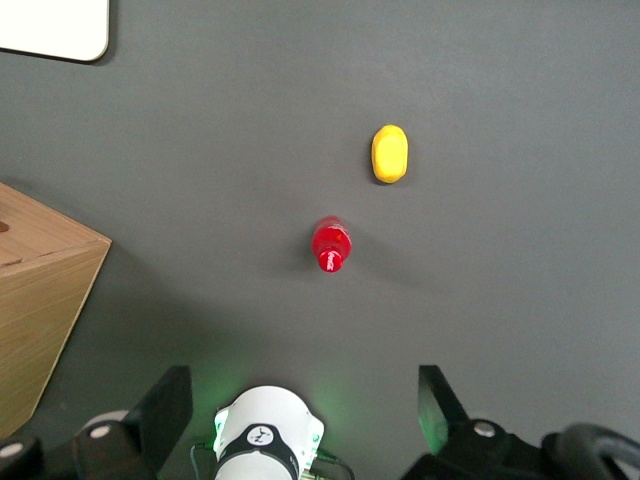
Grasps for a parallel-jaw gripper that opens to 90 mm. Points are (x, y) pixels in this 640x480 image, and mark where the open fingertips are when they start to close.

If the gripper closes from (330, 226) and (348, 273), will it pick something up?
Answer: Yes

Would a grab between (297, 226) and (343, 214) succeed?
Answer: No

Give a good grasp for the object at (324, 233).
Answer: [[311, 231], [357, 267]]

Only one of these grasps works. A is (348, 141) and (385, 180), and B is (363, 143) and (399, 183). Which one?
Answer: B

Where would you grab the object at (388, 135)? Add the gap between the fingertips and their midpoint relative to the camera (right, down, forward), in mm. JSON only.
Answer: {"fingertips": [[364, 154], [410, 155]], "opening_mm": 69, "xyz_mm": [93, -127, 575]}

